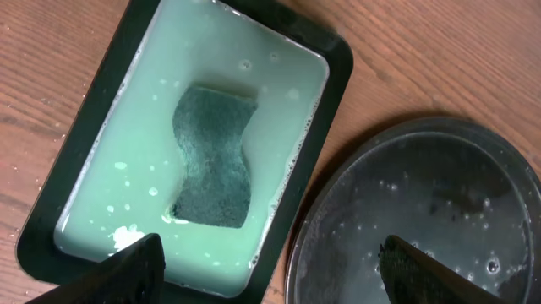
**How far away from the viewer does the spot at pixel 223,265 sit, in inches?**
10.3 inches

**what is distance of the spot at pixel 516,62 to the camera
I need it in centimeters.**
35.3 centimeters

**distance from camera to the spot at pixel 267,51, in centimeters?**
26.5 centimeters

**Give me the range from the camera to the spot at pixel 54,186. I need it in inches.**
8.4 inches

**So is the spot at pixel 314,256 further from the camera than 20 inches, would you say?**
no

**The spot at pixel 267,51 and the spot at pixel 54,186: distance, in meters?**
0.215 meters

